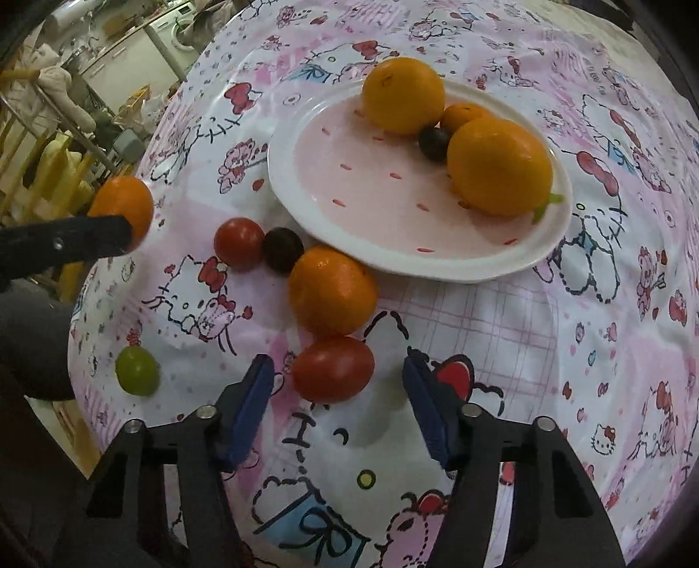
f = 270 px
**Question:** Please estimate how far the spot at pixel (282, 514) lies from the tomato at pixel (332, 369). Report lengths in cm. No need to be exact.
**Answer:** Around 8 cm.

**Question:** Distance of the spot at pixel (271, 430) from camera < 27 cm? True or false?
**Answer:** True.

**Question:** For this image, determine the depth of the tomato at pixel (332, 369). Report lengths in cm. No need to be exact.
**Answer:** Around 11 cm.

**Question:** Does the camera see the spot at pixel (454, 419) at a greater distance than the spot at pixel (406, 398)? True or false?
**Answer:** False.

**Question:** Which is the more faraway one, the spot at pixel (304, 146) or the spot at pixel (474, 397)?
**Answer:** The spot at pixel (304, 146).

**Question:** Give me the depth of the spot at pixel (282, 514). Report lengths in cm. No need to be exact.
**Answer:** Around 9 cm.

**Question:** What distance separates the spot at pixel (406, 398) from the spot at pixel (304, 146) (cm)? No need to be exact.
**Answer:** Around 17 cm.

